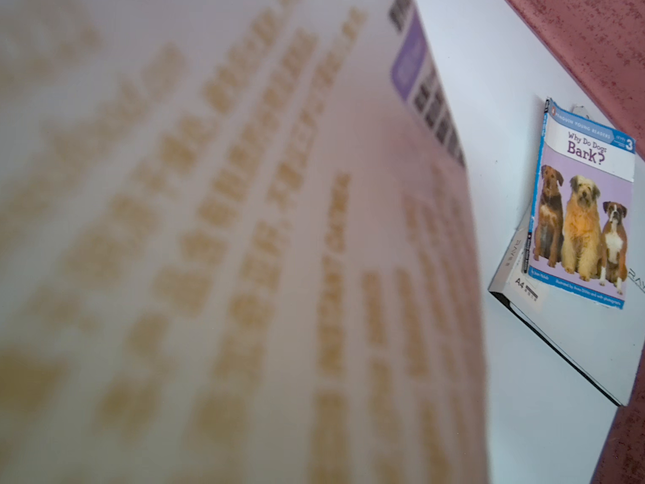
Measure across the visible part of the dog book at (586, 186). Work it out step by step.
Real span: about 22.7 cm
Opposite edges: (572, 292), (596, 122)
Span in the image = sqrt((596 - 572)^2 + (292 - 122)^2) = 172 px
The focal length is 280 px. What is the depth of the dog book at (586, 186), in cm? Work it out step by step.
Depth = focal length * real span / span in the image = 280 * 22.7 / 172 = 37.0 cm
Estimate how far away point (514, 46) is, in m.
0.426
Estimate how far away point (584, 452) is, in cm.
34.7
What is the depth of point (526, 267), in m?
0.335
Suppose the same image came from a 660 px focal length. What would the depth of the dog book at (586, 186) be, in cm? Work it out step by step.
Depth = focal length * real span / span in the image = 660 * 22.7 / 172 = 87.1 cm
